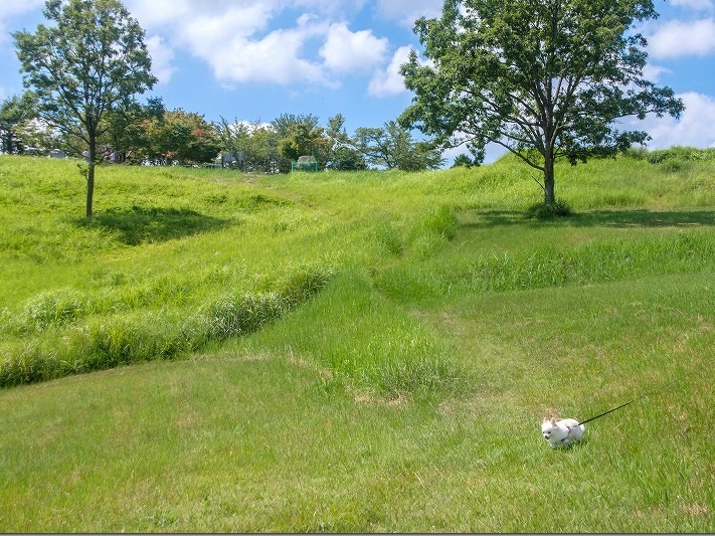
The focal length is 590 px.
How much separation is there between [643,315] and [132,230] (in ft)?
70.1

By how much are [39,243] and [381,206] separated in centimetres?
1590

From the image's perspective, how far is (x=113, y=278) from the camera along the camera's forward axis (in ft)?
59.2

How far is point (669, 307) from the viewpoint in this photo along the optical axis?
1014 centimetres

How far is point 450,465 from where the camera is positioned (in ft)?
17.8

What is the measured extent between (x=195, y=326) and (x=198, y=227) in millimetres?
13832

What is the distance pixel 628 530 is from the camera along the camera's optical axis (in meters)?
3.96

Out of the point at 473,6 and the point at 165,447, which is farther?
the point at 473,6

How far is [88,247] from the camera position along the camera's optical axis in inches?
895

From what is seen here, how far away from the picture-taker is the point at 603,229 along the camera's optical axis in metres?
19.2

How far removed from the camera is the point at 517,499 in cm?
450

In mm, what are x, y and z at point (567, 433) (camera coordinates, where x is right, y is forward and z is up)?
(1881, 5302, -1486)

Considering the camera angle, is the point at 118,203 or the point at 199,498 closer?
the point at 199,498

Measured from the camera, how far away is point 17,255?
21060 millimetres

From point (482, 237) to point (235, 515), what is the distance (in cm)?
1694

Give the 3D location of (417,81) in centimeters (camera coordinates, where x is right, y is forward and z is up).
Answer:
(227, 2217, 702)

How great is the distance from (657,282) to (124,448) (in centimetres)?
1128

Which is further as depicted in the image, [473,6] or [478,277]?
[473,6]

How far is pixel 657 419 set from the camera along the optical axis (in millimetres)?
5704

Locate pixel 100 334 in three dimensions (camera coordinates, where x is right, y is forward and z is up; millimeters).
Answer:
(-5504, 12416, -1419)

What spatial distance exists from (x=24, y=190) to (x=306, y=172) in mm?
22451

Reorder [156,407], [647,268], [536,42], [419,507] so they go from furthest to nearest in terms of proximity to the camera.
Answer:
1. [536,42]
2. [647,268]
3. [156,407]
4. [419,507]

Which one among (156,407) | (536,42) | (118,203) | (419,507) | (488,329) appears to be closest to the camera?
(419,507)
